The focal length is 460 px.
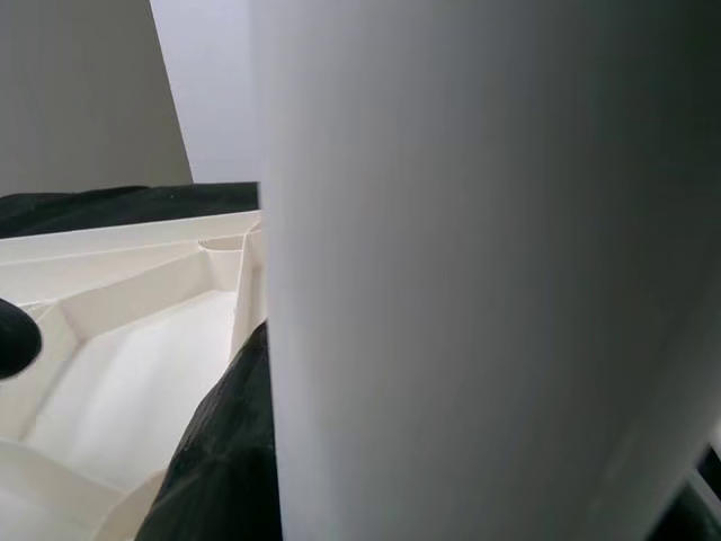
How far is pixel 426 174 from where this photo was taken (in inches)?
1.79

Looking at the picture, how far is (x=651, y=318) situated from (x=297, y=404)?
47 millimetres

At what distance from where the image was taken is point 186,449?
69 mm

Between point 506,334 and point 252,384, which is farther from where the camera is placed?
point 252,384

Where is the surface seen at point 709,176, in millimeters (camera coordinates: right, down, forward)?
(34, -8, 43)

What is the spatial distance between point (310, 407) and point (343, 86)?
42 millimetres

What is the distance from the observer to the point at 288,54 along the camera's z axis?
5.3 centimetres

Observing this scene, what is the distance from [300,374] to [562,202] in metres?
0.04

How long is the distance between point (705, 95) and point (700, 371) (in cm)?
3.6

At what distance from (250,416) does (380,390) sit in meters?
0.02

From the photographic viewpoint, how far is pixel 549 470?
5.7cm

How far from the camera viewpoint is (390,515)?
0.202 ft

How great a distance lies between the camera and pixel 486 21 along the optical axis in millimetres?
42

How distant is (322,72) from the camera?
47 millimetres

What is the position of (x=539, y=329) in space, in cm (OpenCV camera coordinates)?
(2.0, 0.7, 5.1)

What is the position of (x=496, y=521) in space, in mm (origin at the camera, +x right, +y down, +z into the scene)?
(18, 34, 59)

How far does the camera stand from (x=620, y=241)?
49 millimetres

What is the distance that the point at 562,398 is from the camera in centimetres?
5.3
